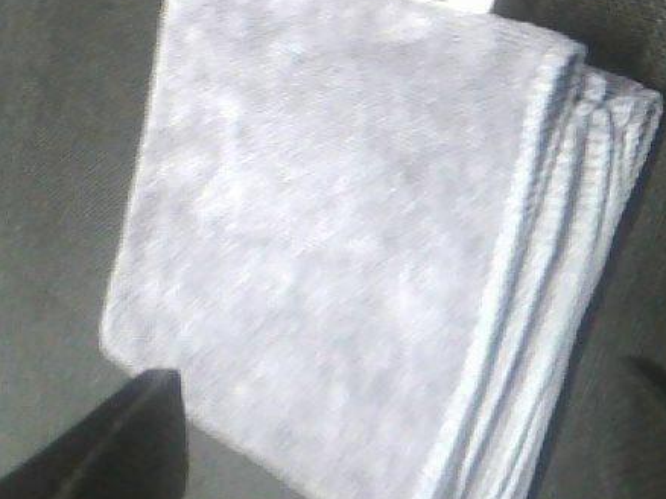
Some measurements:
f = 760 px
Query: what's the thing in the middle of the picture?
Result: a folded pale grey cloth
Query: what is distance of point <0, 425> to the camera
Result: 39.3 cm
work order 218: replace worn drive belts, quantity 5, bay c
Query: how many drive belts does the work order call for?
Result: 5 drive belts
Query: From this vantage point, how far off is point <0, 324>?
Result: 38.6 cm
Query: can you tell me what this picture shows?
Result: a folded, pale fuzzy cloth lies on a dark surface, with dark gripper tips at the lower left and right edges.
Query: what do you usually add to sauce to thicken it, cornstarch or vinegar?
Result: cornstarch
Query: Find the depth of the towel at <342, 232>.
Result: 23.5 cm
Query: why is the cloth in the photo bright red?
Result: it isn't red, it's a pale grey or whitish colour.
